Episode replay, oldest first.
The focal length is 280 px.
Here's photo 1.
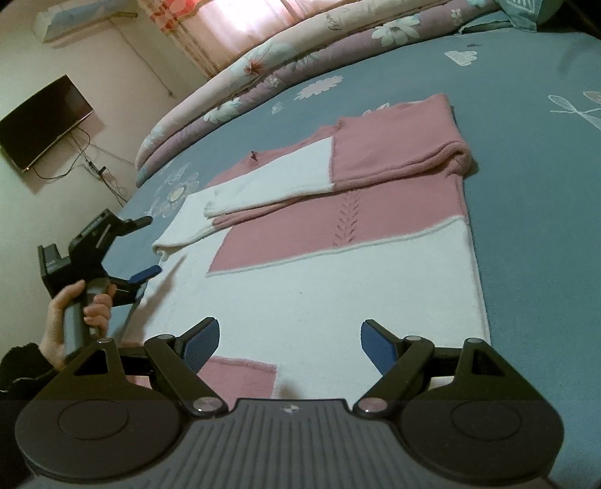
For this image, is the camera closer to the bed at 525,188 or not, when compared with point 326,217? yes
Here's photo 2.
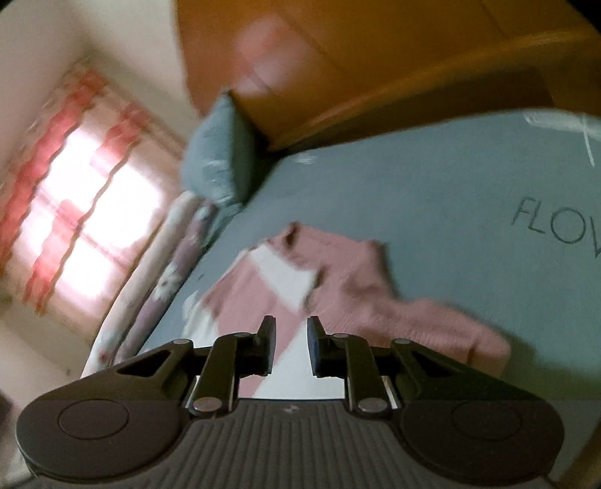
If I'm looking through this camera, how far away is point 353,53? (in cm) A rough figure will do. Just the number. 29
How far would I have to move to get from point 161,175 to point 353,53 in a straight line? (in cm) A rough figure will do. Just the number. 228
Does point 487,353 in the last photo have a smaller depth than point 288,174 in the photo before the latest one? yes
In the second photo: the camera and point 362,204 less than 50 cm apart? yes
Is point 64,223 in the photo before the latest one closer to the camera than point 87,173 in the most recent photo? yes
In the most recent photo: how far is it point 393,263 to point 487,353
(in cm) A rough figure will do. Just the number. 12
